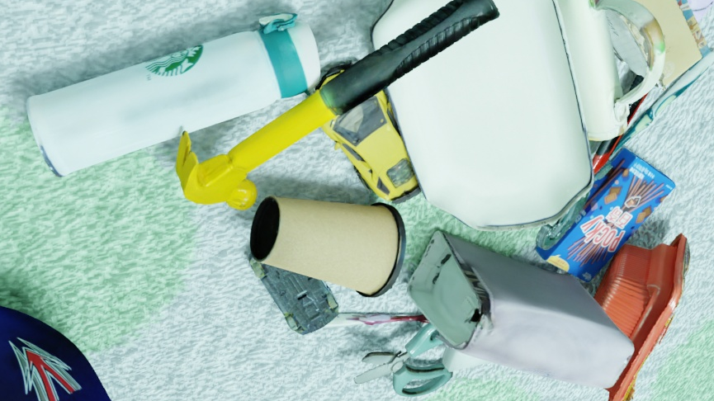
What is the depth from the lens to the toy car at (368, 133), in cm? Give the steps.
Opposite edges: (325, 74), (415, 194)
Physical size across the line of sight ≈ 13.9 cm
Size in pixels = √((415 - 325)² + (194 - 74)²) = 150 px
Focal length ≈ 760 px
Depth = focal length · physical size / size in pixels = 760 · 13.9 / 150 = 70.4 cm
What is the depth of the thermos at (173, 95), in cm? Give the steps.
Opposite edges: (35, 141), (317, 45)
Physical size across the line of sight ≈ 23.8 cm
Size in pixels = √((317 - 35)² + (141 - 45)²) = 298 px
Depth = focal length · physical size / size in pixels = 760 · 23.8 / 298 = 60.7 cm
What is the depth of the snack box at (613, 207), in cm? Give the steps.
Opposite edges: (649, 165), (553, 266)
Physical size across the line of sight ≈ 16.0 cm
Size in pixels = √((649 - 553)² + (266 - 165)²) = 139 px
Depth = focal length · physical size / size in pixels = 760 · 16.0 / 139 = 87.5 cm
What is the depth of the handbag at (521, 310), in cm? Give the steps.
Opposite edges: (410, 278), (632, 354)
Physical size across the line of sight ≈ 24.8 cm
Size in pixels = √((632 - 410)² + (354 - 278)²) = 235 px
Depth = focal length · physical size / size in pixels = 760 · 24.8 / 235 = 80.2 cm
